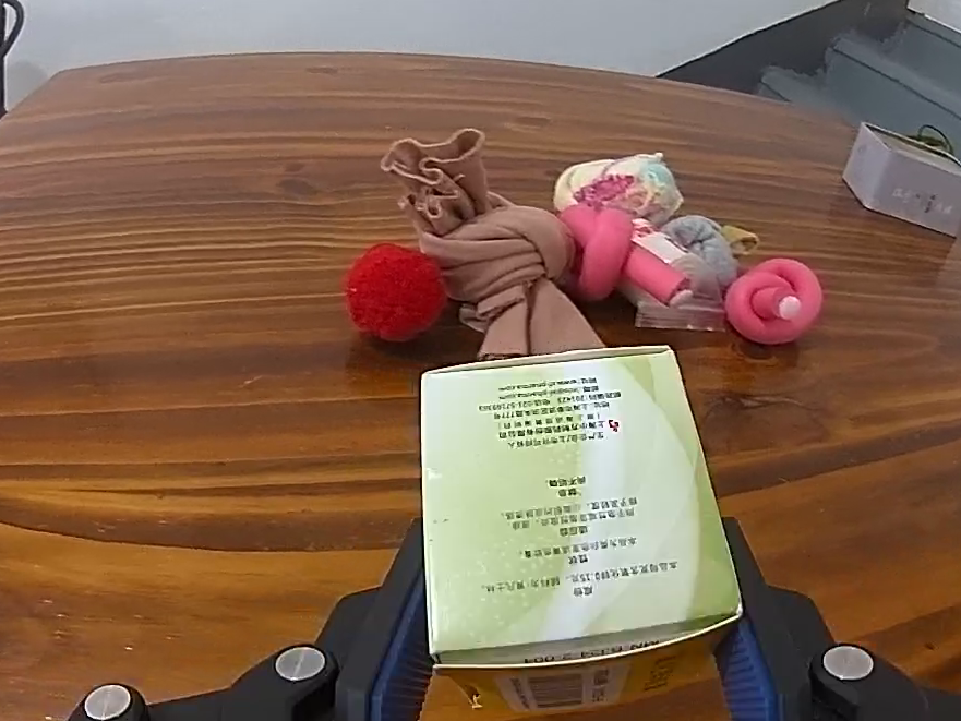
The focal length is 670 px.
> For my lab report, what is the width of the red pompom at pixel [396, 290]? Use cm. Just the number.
4.1
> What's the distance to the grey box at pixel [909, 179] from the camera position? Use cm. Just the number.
51.3
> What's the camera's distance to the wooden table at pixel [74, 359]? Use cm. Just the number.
22.5
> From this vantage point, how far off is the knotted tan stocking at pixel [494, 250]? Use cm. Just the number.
27.1
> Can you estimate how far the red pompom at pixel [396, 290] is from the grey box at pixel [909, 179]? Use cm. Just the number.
45.9
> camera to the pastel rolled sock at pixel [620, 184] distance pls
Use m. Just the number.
0.345
